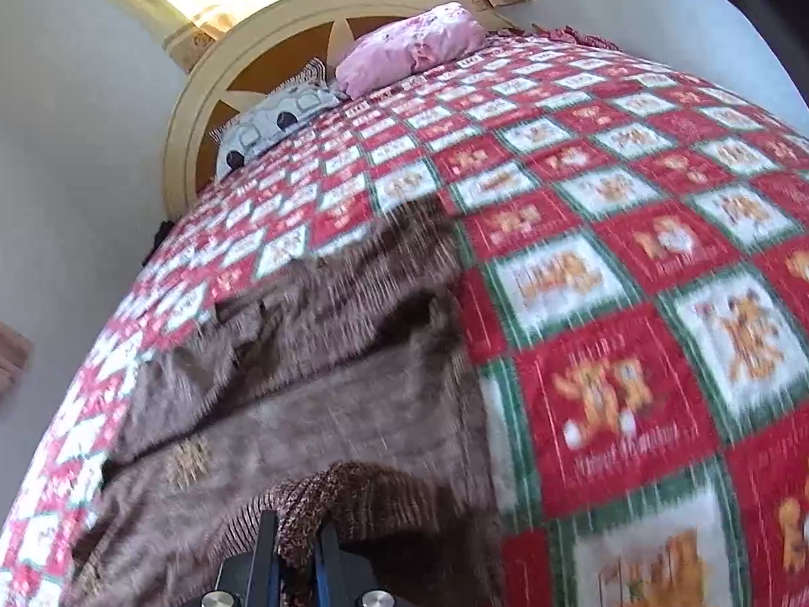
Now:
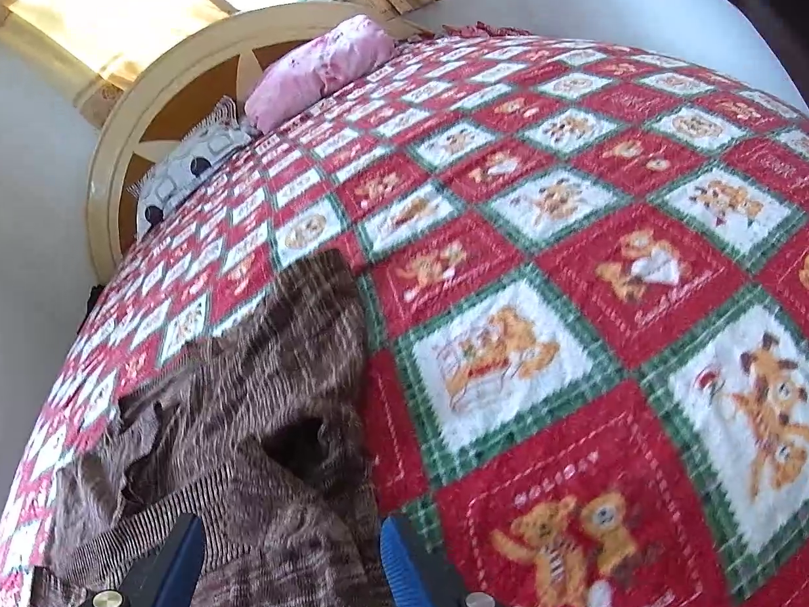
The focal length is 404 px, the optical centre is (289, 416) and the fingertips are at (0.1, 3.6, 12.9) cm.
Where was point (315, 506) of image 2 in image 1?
[420, 361]
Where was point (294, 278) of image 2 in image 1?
[404, 212]
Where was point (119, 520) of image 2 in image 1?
[214, 398]
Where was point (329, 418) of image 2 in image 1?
[439, 295]
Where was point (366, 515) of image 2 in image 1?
[461, 362]
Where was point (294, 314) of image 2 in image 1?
[401, 237]
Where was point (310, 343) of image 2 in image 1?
[415, 258]
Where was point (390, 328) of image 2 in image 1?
[478, 255]
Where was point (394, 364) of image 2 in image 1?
[482, 277]
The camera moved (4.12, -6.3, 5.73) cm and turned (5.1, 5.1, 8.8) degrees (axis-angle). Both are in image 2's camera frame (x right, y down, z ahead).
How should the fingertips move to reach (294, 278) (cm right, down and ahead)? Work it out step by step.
Same point in image 1: (404, 212)
Lens distortion: too large to triangulate
Estimated depth: about 27.0 cm
Right of the camera: about 0.4 cm
Down from the camera: about -9.6 cm
Offset = (right, down, depth) - fingertips = (0.4, -9.6, 27.0) - (0.1, 3.6, 12.9) = (0.3, -13.2, 14.1) cm
Between the fingers? no
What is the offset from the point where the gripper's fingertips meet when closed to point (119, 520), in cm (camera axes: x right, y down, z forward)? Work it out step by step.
Same point in image 1: (214, 398)
Lens distortion: too large to triangulate
Estimated depth: about 28.4 cm
Right of the camera: about -13.1 cm
Down from the camera: about 8.0 cm
Offset = (right, down, depth) - fingertips = (-13.1, 8.0, 28.4) - (0.1, 3.6, 12.9) = (-13.2, 4.4, 15.5) cm
Between the fingers? no
